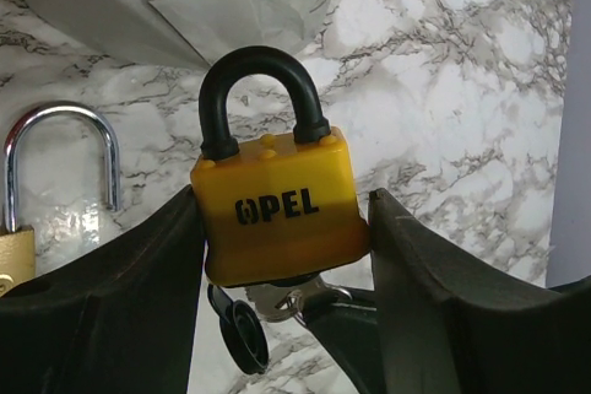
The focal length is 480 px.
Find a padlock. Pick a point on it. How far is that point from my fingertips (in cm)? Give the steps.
Where the fingertips would meet: pixel (289, 198), depth ≈ 14.9 cm
Padlock: pixel (277, 204), depth ≈ 12.6 cm
Ahead = object depth − fingertip depth = 12.6 − 14.9 = -2.3 cm
Right of the fingertips ≈ -0.2 cm
Down from the fingertips ≈ -0.1 cm
Total distance = √(ahead² + right² + down²) = √((-2.3)² + (-0.2)² + (-0.1)²) = 2.3 cm
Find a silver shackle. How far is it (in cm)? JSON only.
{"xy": [59, 107], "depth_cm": 23.1}
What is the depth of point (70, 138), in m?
0.243
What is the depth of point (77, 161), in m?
0.246
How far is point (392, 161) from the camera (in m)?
0.413
